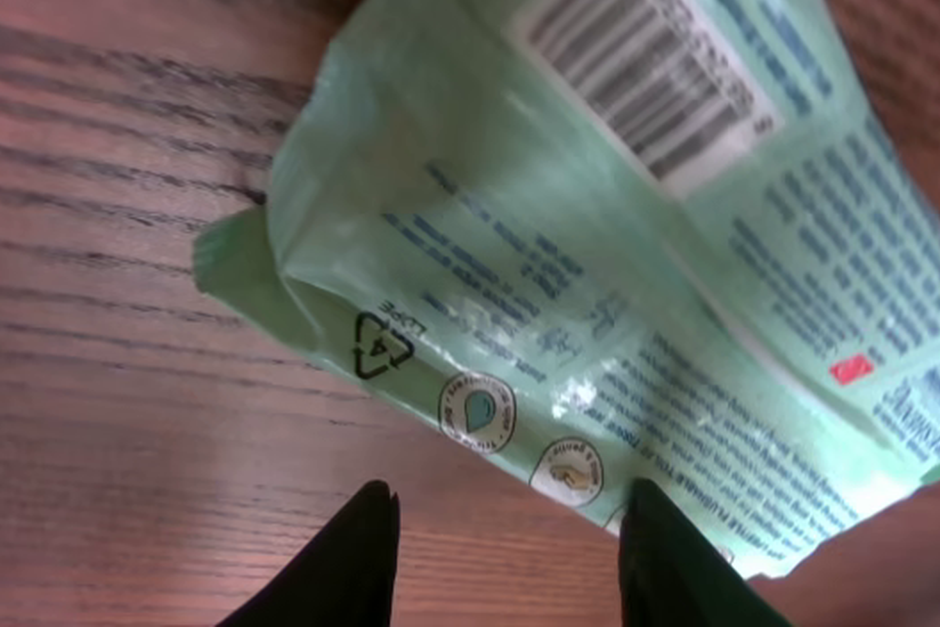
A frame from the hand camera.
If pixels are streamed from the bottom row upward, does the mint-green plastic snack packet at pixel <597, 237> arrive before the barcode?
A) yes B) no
A
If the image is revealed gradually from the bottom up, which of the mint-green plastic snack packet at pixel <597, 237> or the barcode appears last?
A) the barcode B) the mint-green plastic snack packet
A
